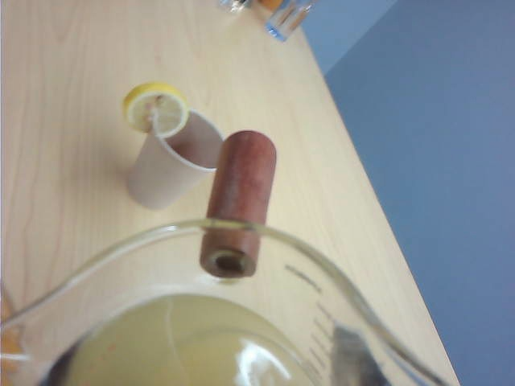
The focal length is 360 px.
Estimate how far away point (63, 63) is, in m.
0.42
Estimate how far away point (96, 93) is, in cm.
42.1
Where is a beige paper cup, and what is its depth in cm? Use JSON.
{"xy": [165, 165], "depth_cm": 32.3}
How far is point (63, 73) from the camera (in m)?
0.41
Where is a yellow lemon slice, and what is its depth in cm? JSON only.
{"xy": [154, 107], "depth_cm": 31.9}
